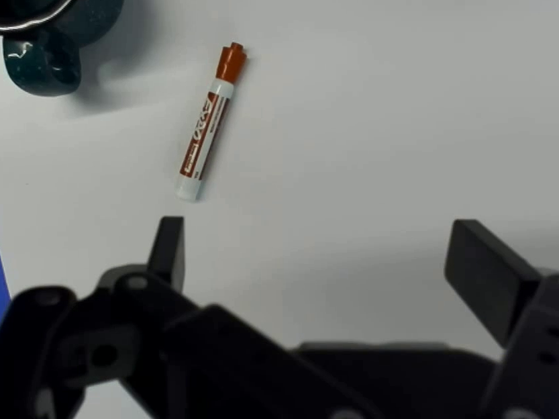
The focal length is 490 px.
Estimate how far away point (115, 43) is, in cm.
37.4
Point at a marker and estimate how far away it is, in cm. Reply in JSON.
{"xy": [189, 179], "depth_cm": 37.5}
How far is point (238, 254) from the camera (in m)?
0.386
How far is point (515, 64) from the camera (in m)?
0.356
